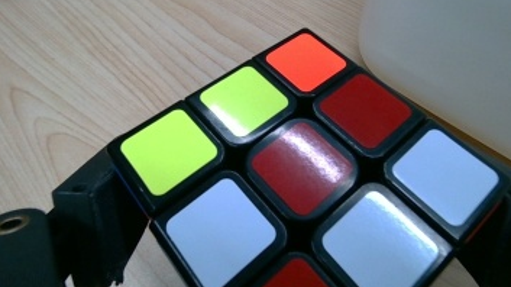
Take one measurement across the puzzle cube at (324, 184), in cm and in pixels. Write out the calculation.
Actual size ≈ 6.5 cm
Opposite edges: (180, 272), (431, 120)
Size in pixels = √((431 − 180)² + (272 − 120)²) = 293 px
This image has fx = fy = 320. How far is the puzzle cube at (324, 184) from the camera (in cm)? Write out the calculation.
Depth = focal length × actual size / size in pixels = 320 × 6.5 / 293 = 7.1 cm
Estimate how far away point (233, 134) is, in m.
0.073
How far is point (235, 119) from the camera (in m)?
0.075
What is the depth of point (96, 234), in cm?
6.9
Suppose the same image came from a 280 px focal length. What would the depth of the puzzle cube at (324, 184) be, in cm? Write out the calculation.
Depth = focal length × actual size / size in pixels = 280 × 6.5 / 293 = 6.2 cm
